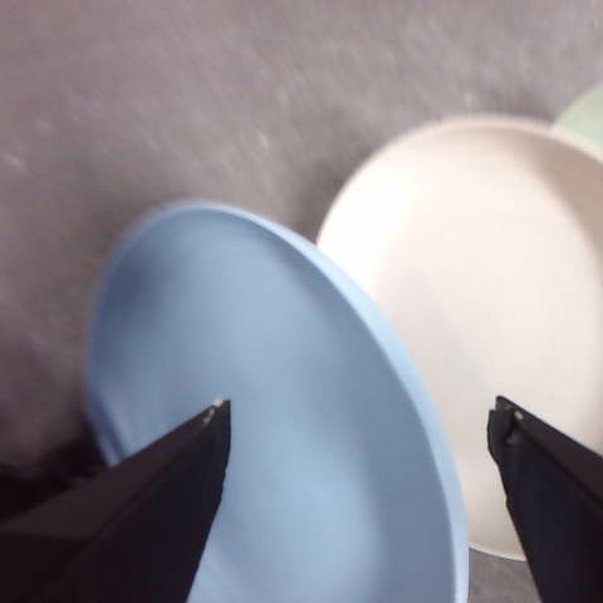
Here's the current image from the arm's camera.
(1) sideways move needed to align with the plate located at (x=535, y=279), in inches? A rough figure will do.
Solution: Right: 3in.
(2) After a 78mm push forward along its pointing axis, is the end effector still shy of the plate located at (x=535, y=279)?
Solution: Yes.
